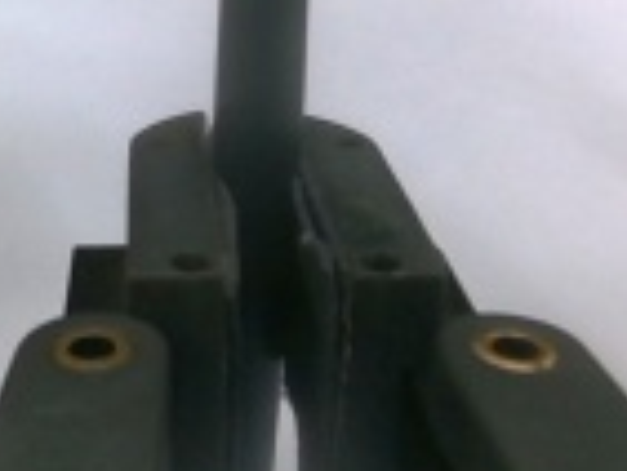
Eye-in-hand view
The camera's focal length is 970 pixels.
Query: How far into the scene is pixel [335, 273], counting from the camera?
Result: Around 0.079 meters
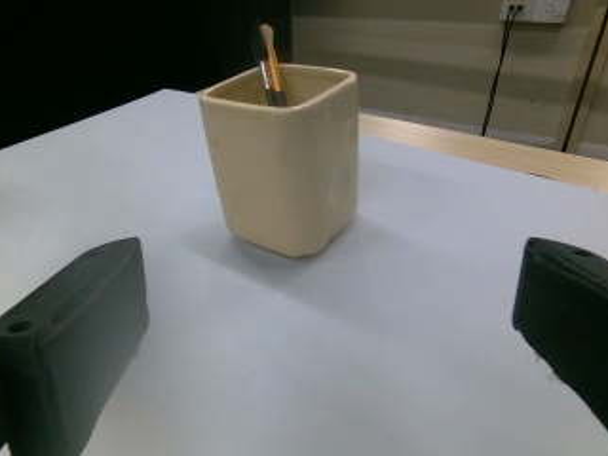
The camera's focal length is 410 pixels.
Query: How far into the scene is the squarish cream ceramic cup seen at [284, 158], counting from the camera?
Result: Around 0.237 meters
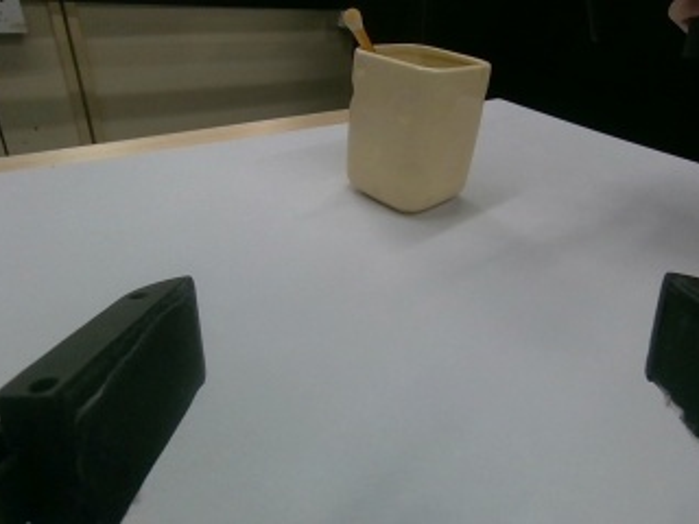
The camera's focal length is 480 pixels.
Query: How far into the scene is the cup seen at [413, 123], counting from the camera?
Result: Around 0.326 meters
